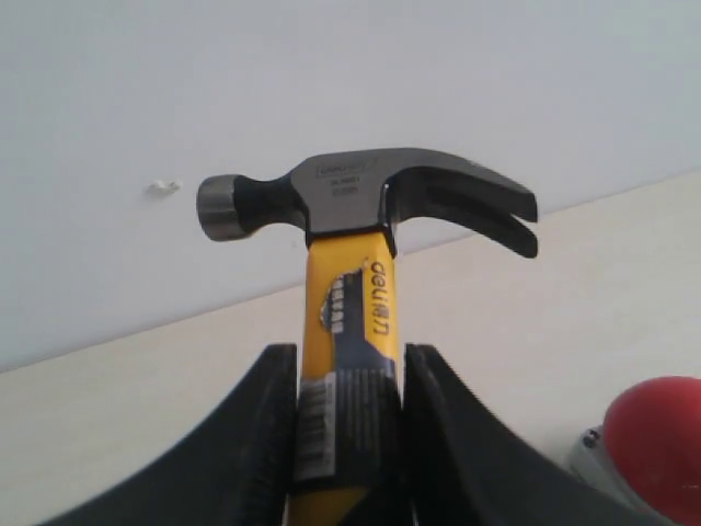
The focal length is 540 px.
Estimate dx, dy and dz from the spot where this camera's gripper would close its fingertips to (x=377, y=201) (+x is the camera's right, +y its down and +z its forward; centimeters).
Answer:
(0.5, -4.1, 0.8)

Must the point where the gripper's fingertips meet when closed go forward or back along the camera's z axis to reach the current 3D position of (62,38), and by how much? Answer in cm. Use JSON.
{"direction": "forward", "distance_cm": 17.8}

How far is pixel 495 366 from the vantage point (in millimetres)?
402

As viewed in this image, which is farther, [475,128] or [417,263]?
[417,263]

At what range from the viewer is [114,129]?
0.34 m

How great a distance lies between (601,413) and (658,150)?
1.053 feet

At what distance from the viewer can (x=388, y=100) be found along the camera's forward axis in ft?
1.31

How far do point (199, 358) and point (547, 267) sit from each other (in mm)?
310

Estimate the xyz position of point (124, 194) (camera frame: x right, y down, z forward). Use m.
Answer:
(-0.151, -0.030, 0.367)

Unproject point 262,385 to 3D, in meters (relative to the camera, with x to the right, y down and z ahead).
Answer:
(-0.015, 0.025, 0.094)

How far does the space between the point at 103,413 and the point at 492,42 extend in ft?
1.27

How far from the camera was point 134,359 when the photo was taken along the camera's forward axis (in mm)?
416

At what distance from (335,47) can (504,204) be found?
0.815 feet

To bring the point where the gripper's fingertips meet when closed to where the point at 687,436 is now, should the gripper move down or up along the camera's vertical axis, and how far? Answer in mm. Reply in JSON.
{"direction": "down", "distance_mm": 71}

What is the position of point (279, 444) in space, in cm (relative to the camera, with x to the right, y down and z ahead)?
(-1.2, 3.5, 9.1)

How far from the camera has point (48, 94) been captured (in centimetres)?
31.2

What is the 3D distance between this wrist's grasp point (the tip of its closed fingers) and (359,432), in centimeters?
3.3

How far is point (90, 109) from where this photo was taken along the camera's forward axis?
32.6 centimetres

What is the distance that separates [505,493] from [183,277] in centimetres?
39.1

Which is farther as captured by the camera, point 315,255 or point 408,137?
point 408,137

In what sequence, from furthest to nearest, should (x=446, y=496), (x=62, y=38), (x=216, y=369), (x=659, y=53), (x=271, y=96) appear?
(x=659, y=53) > (x=216, y=369) > (x=271, y=96) > (x=62, y=38) > (x=446, y=496)

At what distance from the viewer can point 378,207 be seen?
126 millimetres

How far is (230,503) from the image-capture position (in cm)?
6.2

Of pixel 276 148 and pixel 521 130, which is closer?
pixel 276 148

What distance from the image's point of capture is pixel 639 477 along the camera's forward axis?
0.29 metres

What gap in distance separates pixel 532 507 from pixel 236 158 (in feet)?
1.14

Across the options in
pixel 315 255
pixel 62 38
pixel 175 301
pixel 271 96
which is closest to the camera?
pixel 315 255
